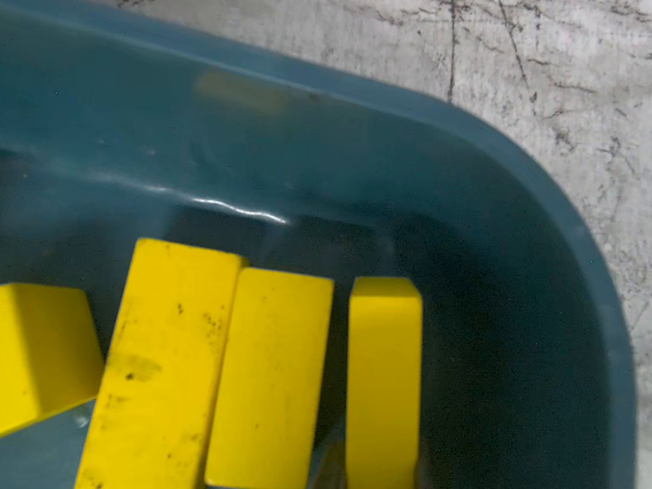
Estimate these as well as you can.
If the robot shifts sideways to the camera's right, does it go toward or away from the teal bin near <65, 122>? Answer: away from
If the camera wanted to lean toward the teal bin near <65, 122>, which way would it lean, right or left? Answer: left
